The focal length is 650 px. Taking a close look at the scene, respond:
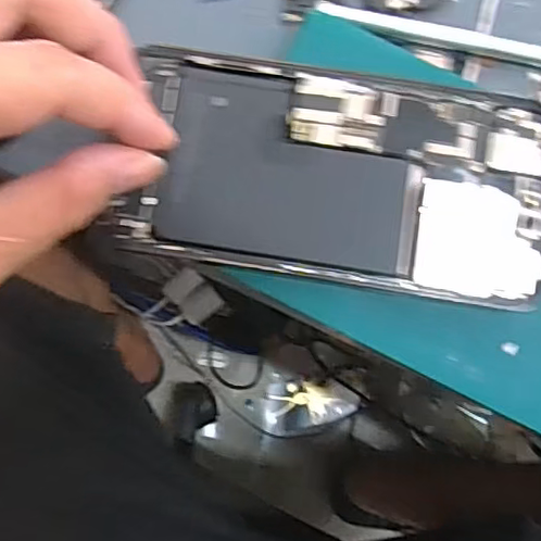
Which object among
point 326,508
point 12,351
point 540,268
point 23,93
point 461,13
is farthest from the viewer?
point 326,508

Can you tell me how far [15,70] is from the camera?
0.517 feet

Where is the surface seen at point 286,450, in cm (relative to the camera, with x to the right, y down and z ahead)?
(2.2, 26.0, 96.9)

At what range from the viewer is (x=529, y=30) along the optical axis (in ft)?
0.876

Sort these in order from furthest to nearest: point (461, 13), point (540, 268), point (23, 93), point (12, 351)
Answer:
point (12, 351), point (461, 13), point (540, 268), point (23, 93)

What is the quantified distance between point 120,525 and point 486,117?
36.7cm

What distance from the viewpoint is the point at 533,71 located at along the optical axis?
26.6 centimetres

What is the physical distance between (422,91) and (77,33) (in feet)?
0.405

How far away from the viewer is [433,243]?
23.1 cm

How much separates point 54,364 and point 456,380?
0.317 m

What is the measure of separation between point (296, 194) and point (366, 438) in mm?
792

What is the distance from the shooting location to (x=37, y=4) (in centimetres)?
17.6

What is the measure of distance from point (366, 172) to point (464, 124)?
0.039 m

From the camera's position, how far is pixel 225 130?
23.2cm

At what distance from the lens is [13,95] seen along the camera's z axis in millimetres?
158

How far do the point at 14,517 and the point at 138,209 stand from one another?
0.303 m

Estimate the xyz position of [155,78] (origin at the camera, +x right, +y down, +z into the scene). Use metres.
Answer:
(-0.043, -0.071, 0.235)

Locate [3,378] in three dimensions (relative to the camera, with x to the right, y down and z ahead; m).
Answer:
(-0.185, 0.074, 0.448)

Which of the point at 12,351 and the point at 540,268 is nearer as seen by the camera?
the point at 540,268

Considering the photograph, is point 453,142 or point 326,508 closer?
point 453,142

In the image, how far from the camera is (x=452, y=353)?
9.30 inches

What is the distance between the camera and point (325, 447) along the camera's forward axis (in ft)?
3.170

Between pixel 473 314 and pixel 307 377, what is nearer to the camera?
pixel 473 314
